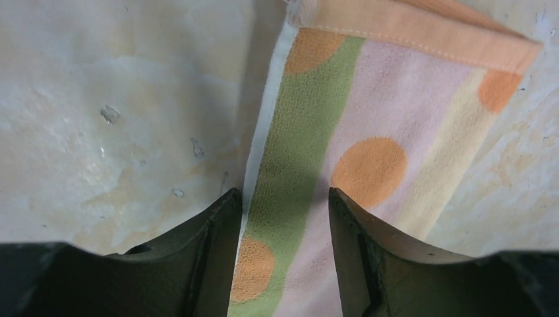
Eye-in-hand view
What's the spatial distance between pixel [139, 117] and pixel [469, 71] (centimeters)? 17.4
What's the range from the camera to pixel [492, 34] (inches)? 6.0
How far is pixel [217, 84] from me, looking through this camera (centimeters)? 12.6
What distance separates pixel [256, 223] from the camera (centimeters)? 15.6
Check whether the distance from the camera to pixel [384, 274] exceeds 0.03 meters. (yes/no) yes
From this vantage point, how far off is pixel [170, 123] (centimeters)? 12.6
